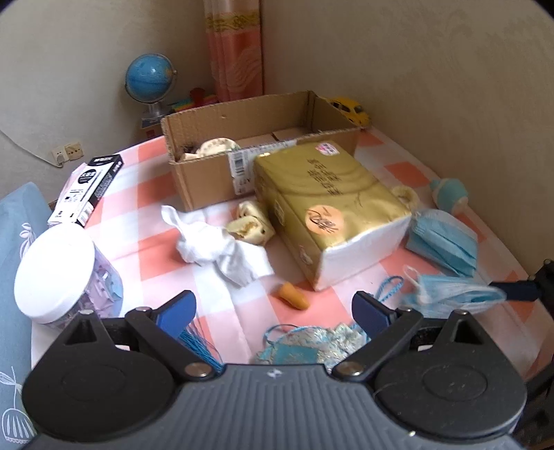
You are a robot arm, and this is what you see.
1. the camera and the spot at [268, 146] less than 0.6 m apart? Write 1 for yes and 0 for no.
1
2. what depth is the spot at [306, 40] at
0.501 m
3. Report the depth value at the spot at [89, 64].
0.717 m
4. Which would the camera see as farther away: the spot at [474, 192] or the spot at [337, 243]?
The spot at [474, 192]
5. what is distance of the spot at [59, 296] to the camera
0.139 m
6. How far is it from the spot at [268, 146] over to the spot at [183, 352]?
0.228 m
